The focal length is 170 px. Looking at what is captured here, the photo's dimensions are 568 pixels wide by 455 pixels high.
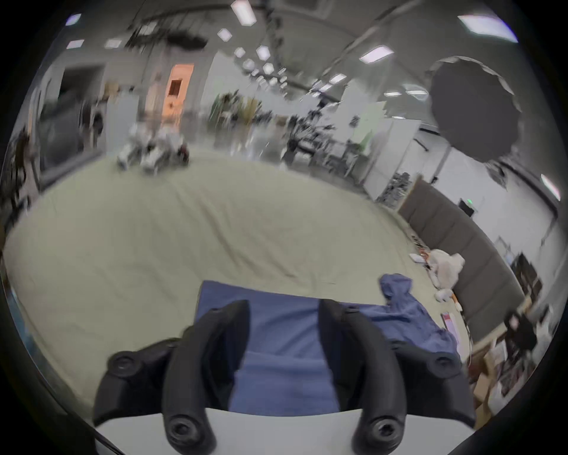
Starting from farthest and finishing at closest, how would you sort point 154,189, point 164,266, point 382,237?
point 382,237
point 154,189
point 164,266

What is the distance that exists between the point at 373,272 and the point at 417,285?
28.0cm

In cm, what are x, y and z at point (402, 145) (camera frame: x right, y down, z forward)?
(204.3, -143.3, 220.1)

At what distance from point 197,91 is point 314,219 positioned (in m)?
7.045

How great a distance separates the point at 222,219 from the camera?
0.406m

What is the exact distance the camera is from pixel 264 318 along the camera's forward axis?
252 mm

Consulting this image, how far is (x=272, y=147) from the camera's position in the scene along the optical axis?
3302 millimetres

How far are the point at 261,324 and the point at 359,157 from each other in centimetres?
448.2

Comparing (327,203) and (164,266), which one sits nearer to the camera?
(164,266)

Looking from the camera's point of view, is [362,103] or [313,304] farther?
[362,103]

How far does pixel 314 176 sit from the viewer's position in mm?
2680

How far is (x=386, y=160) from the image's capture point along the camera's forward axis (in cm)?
265.9

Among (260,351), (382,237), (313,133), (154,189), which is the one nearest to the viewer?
(260,351)

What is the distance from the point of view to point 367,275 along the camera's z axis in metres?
0.445

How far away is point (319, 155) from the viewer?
3.918 m

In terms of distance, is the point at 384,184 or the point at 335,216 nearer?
the point at 335,216

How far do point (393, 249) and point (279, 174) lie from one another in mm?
638

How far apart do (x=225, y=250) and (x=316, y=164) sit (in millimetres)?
3551

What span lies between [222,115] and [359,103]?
4667 mm

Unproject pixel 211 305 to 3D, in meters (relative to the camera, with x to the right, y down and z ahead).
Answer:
(-0.118, 0.125, 0.236)

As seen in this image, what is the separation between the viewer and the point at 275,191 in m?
0.630

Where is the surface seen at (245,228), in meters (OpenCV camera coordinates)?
(-0.096, 0.002, 0.411)

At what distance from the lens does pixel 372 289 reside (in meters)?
0.409
